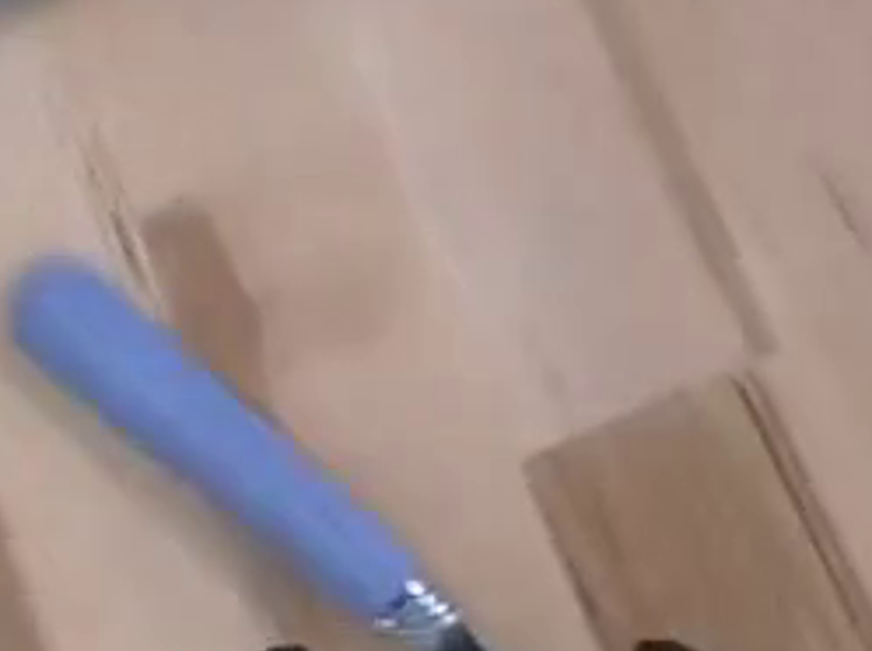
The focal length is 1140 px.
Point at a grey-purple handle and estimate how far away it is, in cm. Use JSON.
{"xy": [89, 337], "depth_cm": 19.1}
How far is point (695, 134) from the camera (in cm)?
17.5
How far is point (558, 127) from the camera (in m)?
0.18
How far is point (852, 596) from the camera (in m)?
0.17
